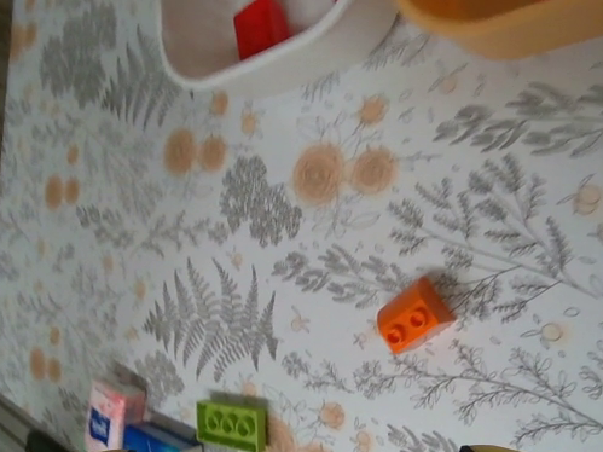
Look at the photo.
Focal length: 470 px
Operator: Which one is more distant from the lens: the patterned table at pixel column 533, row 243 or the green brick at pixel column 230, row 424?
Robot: The green brick sits farther back.
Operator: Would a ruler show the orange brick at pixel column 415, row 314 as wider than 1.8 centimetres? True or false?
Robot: true
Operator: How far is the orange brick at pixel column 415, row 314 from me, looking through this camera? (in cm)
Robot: 24.8 centimetres from the camera.
